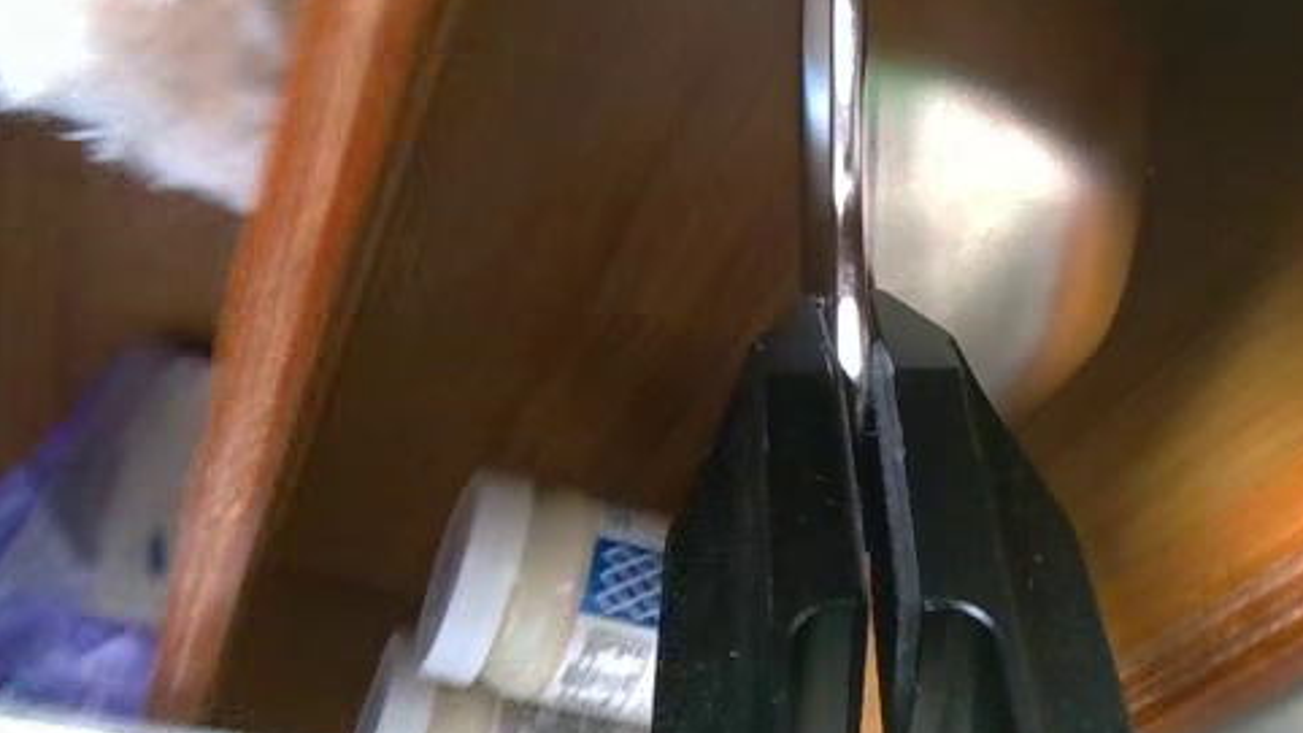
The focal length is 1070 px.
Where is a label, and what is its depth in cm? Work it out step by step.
Location: (606, 669)
Edges: (596, 715), (636, 516)
Apparent span = √((636 - 596)² + (715 - 516)²) = 203 px
Real span ≈ 5.4 cm
Depth = focal length × real span / apparent span = 1070 × 5.4 / 203 = 28.5 cm
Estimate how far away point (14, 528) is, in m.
0.31
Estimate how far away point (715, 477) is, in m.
0.08
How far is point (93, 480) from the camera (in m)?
0.33
